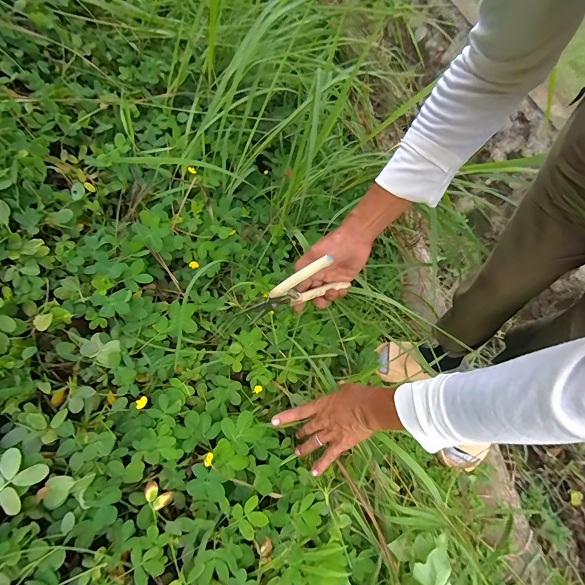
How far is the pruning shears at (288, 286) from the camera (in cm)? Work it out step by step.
Edges: (252, 319), (351, 284)
Physical size across the view ≈ 15.2 cm
Size in the image = √((351 - 252)² + (319 - 284)²) = 105 px
Focal length ≈ 340 px
Distance from the camera = focal length × physical size / size in the image = 340 × 15.2 / 105 = 49.2 cm
